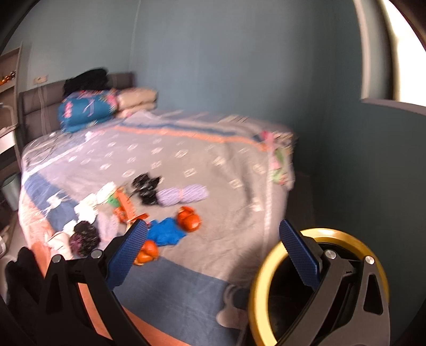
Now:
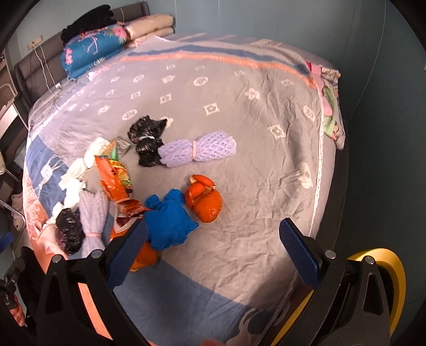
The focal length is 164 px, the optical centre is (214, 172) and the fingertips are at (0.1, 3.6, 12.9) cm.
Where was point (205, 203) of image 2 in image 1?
[190, 220]
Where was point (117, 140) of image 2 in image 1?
[124, 187]
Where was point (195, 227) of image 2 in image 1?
[183, 236]
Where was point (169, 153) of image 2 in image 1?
[164, 195]
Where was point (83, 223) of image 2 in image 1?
[100, 231]
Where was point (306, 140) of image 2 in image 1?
[256, 186]
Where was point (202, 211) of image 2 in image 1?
[188, 224]
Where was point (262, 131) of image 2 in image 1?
[225, 184]
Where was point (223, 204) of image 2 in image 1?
[201, 223]
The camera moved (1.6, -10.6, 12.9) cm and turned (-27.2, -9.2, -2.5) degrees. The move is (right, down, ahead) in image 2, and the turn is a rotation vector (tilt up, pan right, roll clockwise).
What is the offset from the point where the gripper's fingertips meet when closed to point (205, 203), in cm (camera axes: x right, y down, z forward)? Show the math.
In image 1: (190, 220)
Lens distortion: small
Without the rotation = (190, 220) rotated by (27.2, 9.2, 2.5) degrees = (217, 140)
Shift in y = 140 - 203 = -63 px
Pixels from centre = 140 - 172 = -32 px
Depth = (focal length · move down - pixels from centre · move ahead) / shift = (164 · (-10.6) - (-32) · 12.9) / (-63) = (-1738.4 - (-412.8)) / (-63) = -1325.6 / (-63) = 21.0 cm
Right of the camera = (x - centre x) · depth / focal length = (205 - 214) · 21.0 / 164 = -1.2 cm
Down from the camera = (y - centre y) · depth / focal length = (203 - 172) · 21.0 / 164 = 4.0 cm
Offset = (right, down, depth) - fingertips = (-1.2, 4.0, 21.0) - (0.1, 3.6, 12.9) = (-1.3, 0.4, 8.1) cm
Between the fingers? no
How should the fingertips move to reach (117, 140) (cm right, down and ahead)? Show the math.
In image 1: (124, 187)
Lens distortion: too large to triangulate
Depth ≈ 27.3 cm
Right of the camera ≈ -18.7 cm
Down from the camera ≈ -6.3 cm
Offset = (right, down, depth) - fingertips = (-18.7, -6.3, 27.3) - (0.1, 3.6, 12.9) = (-18.8, -9.9, 14.4) cm
Between the fingers? no
